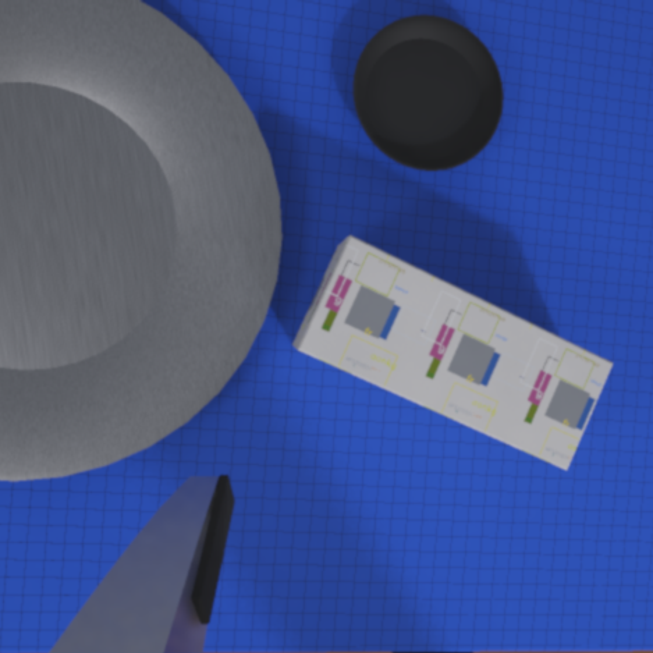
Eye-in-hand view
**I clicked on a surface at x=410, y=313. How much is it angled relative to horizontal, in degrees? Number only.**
0

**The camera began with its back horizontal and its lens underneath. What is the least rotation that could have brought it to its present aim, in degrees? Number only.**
5

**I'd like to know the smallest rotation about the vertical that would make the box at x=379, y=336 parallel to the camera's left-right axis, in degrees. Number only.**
25

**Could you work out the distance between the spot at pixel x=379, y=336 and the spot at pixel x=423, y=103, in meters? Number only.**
0.128

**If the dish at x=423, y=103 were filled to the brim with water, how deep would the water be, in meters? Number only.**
0.010

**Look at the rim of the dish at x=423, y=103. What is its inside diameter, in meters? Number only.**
0.073

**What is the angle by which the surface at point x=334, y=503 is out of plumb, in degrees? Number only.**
90

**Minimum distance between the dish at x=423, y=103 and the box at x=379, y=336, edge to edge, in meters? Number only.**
0.048

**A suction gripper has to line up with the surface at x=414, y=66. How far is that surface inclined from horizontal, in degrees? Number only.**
0

